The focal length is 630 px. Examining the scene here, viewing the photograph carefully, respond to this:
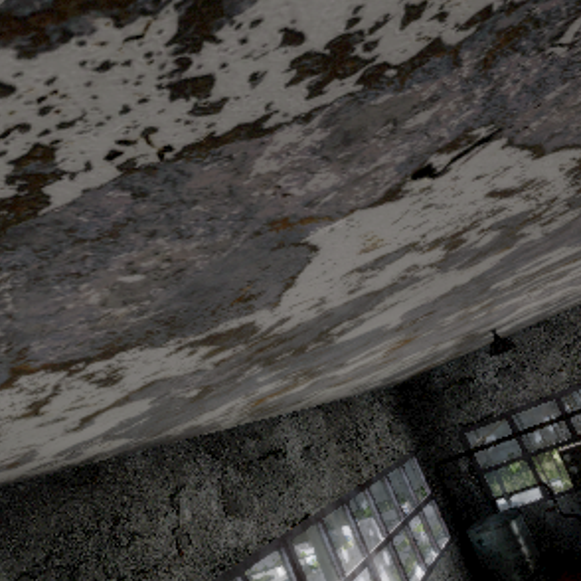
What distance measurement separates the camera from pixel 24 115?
1283mm

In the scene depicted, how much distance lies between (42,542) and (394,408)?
12134 mm

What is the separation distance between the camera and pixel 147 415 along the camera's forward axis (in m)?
5.30

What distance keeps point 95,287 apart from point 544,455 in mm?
44802

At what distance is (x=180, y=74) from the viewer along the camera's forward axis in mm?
1373

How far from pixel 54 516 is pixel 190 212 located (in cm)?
518

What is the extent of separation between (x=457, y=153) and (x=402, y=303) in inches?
109

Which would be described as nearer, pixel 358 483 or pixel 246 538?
pixel 246 538

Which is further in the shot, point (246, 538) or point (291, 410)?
point (291, 410)

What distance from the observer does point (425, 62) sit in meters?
1.76

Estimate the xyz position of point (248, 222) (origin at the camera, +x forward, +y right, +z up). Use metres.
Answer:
(2.26, -0.15, 0.22)

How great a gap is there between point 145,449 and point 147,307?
5486mm

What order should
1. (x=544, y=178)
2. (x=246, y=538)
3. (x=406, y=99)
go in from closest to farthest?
1. (x=406, y=99)
2. (x=544, y=178)
3. (x=246, y=538)

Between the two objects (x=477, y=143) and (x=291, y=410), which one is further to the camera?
(x=291, y=410)

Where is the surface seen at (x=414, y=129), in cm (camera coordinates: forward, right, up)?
(212, 39, 50)

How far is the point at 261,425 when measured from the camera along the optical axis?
1037 cm

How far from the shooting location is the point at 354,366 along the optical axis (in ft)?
27.4

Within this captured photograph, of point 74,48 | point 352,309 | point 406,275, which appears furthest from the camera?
point 352,309

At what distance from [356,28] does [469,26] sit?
0.37m

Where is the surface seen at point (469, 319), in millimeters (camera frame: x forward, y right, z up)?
(8511, 2376, -435)

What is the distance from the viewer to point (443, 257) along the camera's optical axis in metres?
4.16

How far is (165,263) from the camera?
90.4 inches

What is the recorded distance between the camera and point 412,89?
1.87 m
